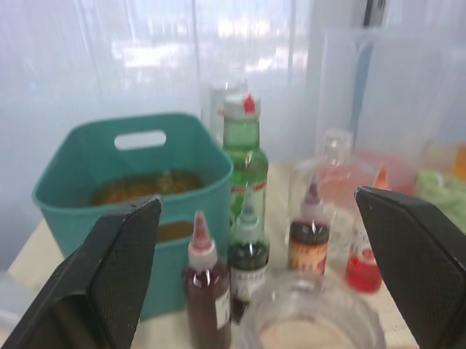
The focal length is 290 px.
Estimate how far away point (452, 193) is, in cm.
37.2
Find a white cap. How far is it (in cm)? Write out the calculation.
Pixel: (240, 107)
Endpoints: (223, 106), (259, 106)
Size in pixels = 259 - 223 = 36 px
True size ≈ 3.8 cm
Distance = focal length * true size / size in pixels = 290 * 3.8 / 36 = 30.6 cm
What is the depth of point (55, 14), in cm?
55.2
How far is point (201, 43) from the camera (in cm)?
62.7
